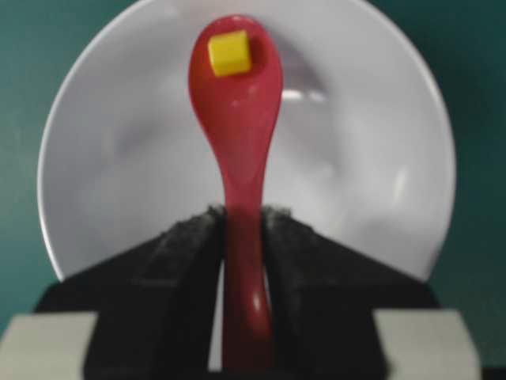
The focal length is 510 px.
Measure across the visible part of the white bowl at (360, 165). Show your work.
True size ≈ 15.2 cm
Edges: (43, 139), (451, 139)
Size in pixels = 451 - 43 = 408 px
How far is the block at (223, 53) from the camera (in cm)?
18.3
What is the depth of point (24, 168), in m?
0.278
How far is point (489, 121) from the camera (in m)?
0.237
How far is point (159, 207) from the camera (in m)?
0.244
